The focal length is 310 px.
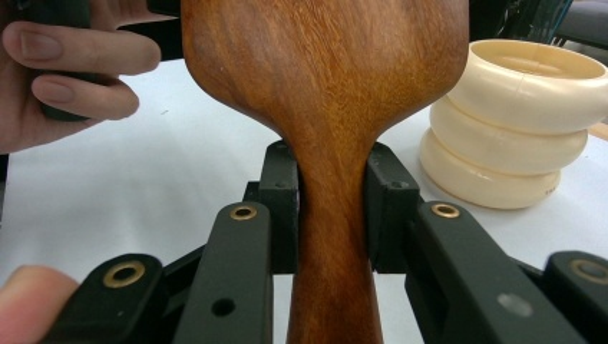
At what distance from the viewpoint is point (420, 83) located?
3.35 inches

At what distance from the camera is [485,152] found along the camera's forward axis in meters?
0.205

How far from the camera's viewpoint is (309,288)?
0.271 ft

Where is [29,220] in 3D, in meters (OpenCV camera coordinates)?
(-0.186, 0.033, 0.210)

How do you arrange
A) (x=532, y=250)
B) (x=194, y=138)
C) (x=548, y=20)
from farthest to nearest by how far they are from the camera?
(x=548, y=20) → (x=194, y=138) → (x=532, y=250)

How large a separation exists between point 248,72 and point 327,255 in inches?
2.05

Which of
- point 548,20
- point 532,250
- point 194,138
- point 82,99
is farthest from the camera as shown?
point 548,20

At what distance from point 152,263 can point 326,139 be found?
0.168ft

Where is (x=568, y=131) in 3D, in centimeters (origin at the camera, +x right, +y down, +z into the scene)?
(16.1, -2.5, 18.8)

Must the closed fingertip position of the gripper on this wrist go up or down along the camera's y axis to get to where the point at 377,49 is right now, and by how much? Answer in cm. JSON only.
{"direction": "up", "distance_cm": 3.8}

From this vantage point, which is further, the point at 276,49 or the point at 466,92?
the point at 466,92

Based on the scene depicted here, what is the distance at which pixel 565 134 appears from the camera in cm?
19.3

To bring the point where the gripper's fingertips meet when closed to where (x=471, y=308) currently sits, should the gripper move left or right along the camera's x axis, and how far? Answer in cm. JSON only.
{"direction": "right", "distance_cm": 1.7}

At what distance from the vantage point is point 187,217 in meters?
0.217

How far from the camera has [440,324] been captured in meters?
0.062

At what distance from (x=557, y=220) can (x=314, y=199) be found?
0.765 ft

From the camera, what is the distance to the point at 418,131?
12.56 inches

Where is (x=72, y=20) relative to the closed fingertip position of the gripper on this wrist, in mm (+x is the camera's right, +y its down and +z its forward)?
(-108, -71, 20)

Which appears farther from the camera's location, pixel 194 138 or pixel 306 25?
pixel 194 138

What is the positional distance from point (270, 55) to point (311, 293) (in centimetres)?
6.2

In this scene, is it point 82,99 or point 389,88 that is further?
point 82,99

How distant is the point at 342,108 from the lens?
0.276ft

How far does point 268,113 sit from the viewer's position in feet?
0.282

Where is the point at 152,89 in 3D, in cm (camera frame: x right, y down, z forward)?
(-18.1, -9.8, 37.2)

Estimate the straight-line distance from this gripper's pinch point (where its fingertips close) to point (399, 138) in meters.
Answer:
0.216

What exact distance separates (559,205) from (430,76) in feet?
0.761

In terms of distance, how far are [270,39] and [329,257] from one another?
58 millimetres
